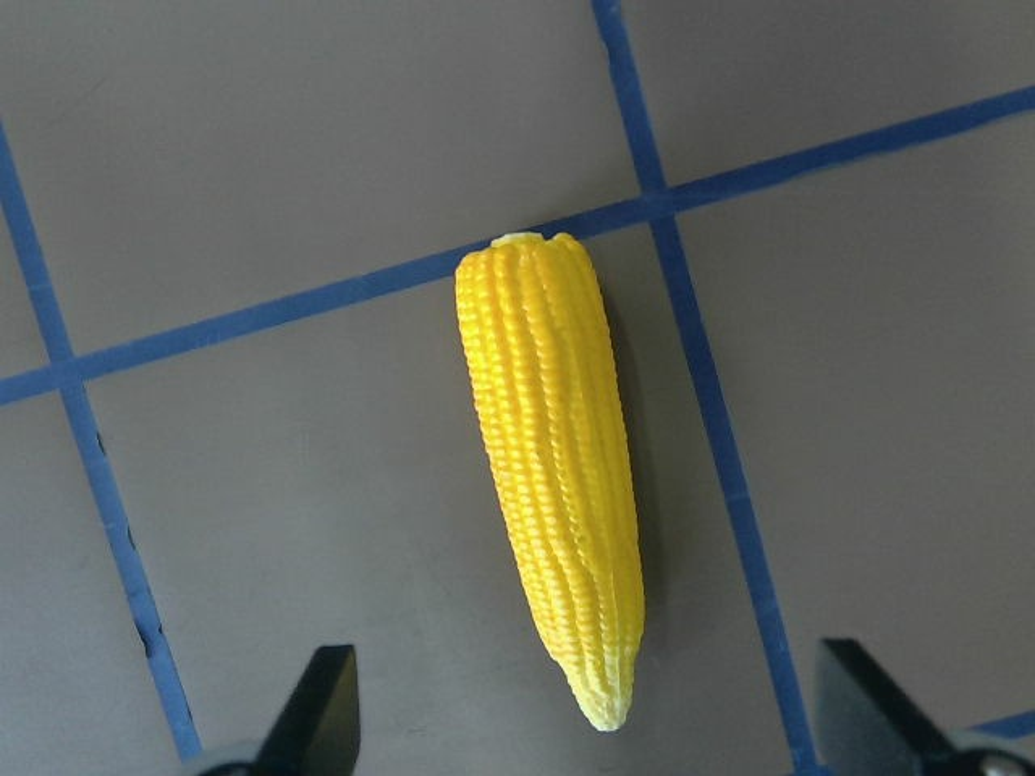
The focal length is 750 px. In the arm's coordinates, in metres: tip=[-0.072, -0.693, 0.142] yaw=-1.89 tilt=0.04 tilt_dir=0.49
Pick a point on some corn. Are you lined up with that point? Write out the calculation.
Corn: pixel (558, 469)
Going straight down, the gripper lands at: (566, 541)
Offset right in the picture ≈ -0.002 m
Offset up in the picture ≈ 0.025 m
Picture right, in the arm's axes = (cos(yaw), sin(yaw)) = (cos(-1.89), sin(-1.89)) = (-0.314, -0.949)
Picture up, in the arm's axes = (-sin(yaw), cos(yaw)) = (0.949, -0.314)
Move = offset right × picture right + offset up × picture up = -0.002 × (-0.314, -0.949) + 0.025 × (0.949, -0.314) = (0.024, -0.006) m
New position = tip + move = (-0.072, -0.693) + (0.024, -0.006) = (-0.048, -0.699) m
Distance to move = √(0.024² + (-0.006)²) = 0.025 m
Lined up (within 0.02 m)? 0.025 ≥ 0.02, so no
